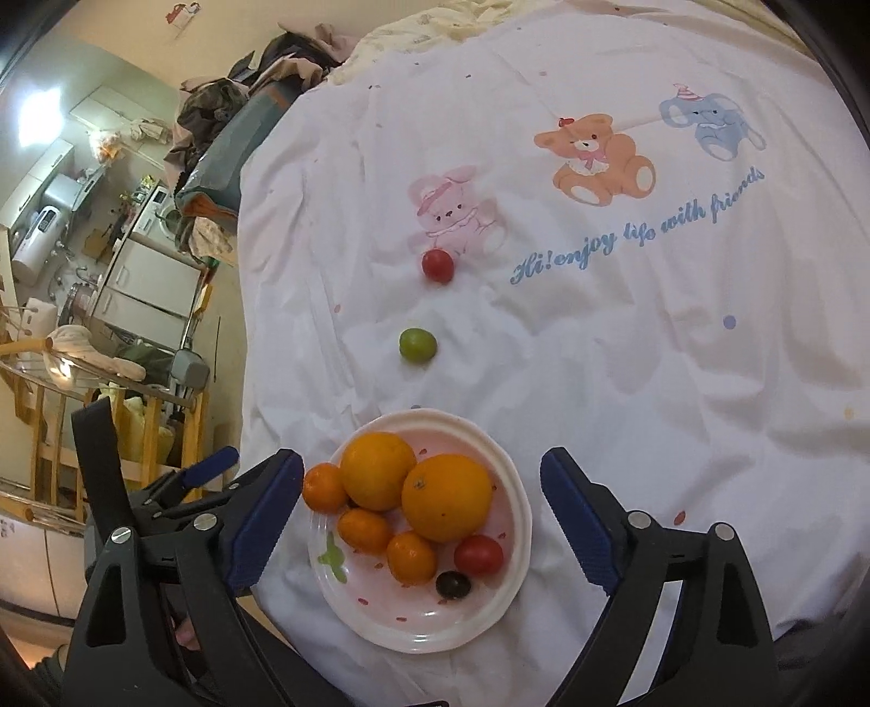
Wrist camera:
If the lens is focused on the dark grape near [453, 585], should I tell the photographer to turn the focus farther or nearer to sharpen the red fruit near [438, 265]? Farther.
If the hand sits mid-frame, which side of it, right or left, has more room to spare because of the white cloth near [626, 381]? Left.
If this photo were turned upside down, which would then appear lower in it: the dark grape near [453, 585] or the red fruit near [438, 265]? The red fruit.
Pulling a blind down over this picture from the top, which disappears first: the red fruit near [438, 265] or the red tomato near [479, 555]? The red fruit.
